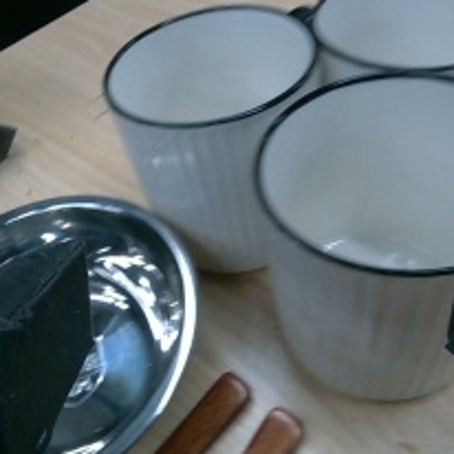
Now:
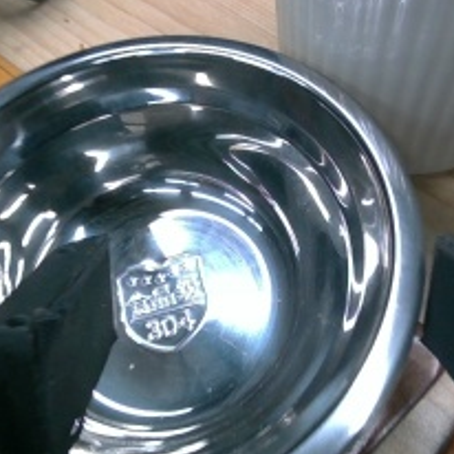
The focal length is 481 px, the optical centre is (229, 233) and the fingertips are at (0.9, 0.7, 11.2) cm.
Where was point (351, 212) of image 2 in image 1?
[172, 297]
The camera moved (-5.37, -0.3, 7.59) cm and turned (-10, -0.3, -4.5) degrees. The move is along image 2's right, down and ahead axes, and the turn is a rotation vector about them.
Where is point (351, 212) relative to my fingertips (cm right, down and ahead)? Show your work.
Same point in image 1: (172, 297)
Lens distortion: small
Without the rotation = (172, 297) rotated by (10, 0.3, 4.5) degrees = (173, 208)
Disparity in x = 173 − 351 = -178 px
Pixels from centre = 173 − 229 = -56 px
Depth = (focal length × move right − pixels from centre × move ahead) / disparity = (481 × (-5.37) − (-56) × 7.59) / (-178) = (-2582.97 − (-425.04)) / (-178) = -2157.93 / (-178) = 12.1 cm
Right of the camera = (x − centre x) × depth / focal length = (351 − 229) × 12.1 / 481 = 3.1 cm
Down from the camera = (y − centre y) × depth / focal length = (212 − 233) × 12.1 / 481 = -0.5 cm
Offset = (right, down, depth) − fingertips = (3.1, -0.5, 12.1) − (0.9, 0.7, 11.2) = (2.2, -1.2, 0.9) cm
Is that point where the fingertips would close? maybe
